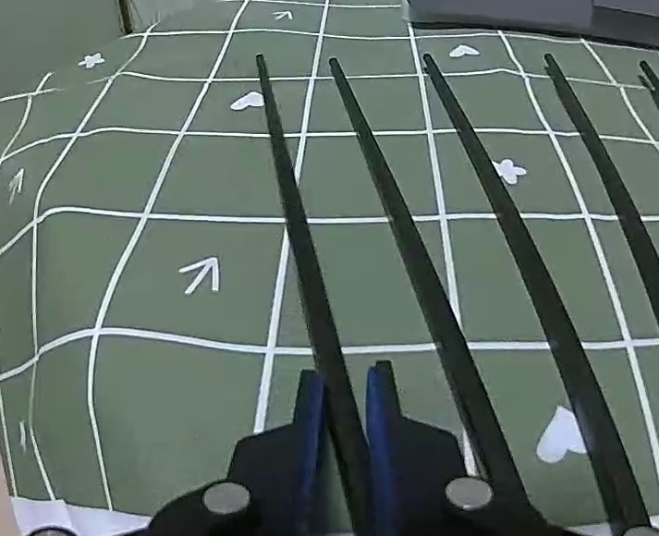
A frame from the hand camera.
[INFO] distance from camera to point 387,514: 3.1 inches
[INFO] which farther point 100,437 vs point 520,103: point 520,103
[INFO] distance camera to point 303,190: 7.5 inches
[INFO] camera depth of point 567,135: 8.2 inches
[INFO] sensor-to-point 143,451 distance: 4.9 inches
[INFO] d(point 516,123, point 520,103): 0.7 inches
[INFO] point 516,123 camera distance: 8.5 inches
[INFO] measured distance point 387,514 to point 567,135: 7.1 inches
